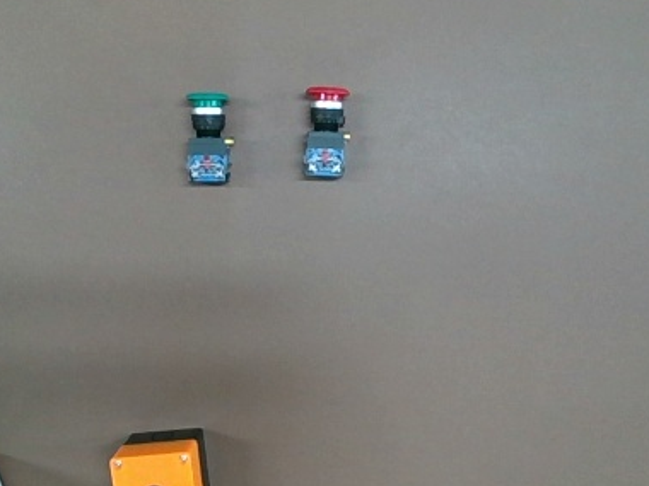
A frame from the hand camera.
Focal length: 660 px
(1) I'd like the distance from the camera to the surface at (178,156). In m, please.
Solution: approx. 0.609 m
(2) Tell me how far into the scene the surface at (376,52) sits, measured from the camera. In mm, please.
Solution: approx. 602 mm
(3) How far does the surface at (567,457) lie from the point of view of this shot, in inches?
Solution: approx. 24.8 in
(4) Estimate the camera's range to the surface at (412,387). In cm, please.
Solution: approx. 62.4 cm
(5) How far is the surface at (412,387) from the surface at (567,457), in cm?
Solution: approx. 16.7 cm
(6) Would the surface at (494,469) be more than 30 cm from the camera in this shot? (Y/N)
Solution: Y
